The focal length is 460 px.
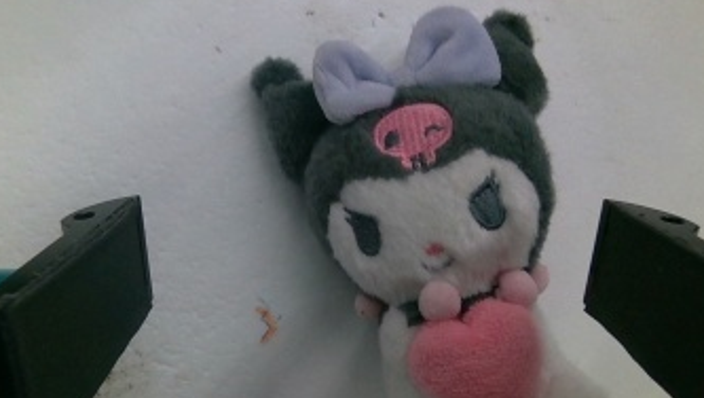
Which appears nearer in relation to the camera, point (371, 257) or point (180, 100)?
point (371, 257)

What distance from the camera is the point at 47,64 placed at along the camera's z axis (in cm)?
14.1

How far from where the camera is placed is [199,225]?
14.3 cm

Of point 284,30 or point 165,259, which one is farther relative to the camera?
point 284,30

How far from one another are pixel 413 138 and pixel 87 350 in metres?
0.08

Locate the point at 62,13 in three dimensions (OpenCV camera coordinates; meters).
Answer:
(-0.097, -0.062, 0.146)

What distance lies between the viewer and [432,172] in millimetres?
108

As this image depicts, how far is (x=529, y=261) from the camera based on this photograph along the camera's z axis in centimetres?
11.5

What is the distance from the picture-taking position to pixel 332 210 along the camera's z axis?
0.12 meters

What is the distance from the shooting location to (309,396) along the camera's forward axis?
140 millimetres

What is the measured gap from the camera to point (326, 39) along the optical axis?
168mm

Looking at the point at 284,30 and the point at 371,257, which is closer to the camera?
the point at 371,257

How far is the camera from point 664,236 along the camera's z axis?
0.08 metres

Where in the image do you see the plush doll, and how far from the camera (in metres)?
[434, 231], 0.107 metres

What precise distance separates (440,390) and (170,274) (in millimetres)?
85

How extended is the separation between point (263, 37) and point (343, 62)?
0.172 ft

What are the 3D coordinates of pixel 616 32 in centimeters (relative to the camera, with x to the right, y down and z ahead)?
(11.4, -7.2, 20.3)

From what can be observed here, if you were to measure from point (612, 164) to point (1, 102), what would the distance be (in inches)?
8.62
